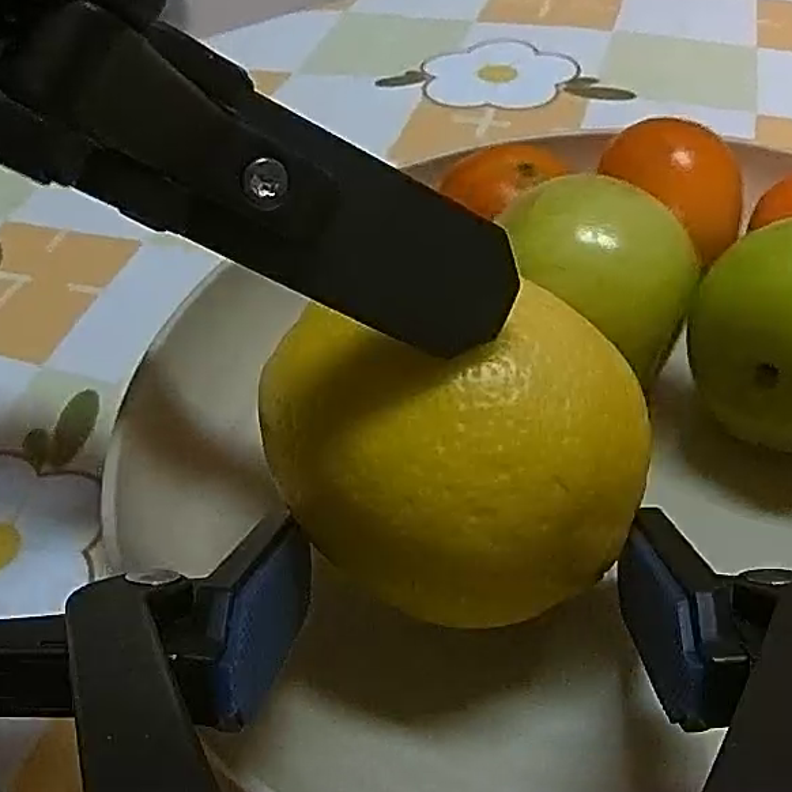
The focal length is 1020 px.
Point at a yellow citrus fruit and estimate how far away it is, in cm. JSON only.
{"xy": [476, 485], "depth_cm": 11.7}
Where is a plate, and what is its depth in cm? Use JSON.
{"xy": [385, 712], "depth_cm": 15.5}
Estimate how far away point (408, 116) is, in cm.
32.7
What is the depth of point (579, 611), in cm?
16.9
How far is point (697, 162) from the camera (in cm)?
22.7
